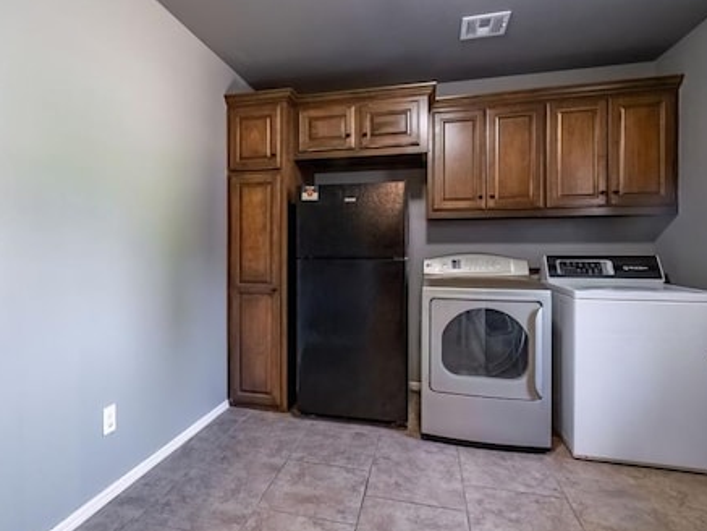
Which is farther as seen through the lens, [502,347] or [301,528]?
[502,347]

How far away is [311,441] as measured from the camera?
2.49 meters

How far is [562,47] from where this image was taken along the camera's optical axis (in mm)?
2765

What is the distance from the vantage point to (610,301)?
7.87 ft

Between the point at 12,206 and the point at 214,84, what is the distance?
5.44 ft

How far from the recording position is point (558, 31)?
2.56 m

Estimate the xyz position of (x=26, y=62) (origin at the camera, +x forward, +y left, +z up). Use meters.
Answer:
(1.33, 1.15, 0.72)

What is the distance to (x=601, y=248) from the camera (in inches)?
125

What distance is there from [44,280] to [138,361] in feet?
2.25

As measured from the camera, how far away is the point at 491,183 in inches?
117

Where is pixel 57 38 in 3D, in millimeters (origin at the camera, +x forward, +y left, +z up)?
(1450, 1129, 867)

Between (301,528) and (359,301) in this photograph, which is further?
(359,301)

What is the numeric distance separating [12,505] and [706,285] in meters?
3.44

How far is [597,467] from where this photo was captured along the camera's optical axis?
2.39 meters

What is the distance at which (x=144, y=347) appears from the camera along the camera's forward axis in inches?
79.2

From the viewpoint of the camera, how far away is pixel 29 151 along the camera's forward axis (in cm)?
135

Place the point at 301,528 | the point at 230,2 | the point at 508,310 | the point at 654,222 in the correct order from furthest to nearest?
the point at 654,222, the point at 508,310, the point at 230,2, the point at 301,528

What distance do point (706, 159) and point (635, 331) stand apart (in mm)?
1071

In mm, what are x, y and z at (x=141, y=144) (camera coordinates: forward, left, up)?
(1930, 1042, 591)

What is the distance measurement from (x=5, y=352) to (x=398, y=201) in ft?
7.00

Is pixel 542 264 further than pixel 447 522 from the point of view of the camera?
Yes

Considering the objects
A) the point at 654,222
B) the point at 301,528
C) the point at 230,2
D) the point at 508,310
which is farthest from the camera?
the point at 654,222

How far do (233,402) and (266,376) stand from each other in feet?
1.01
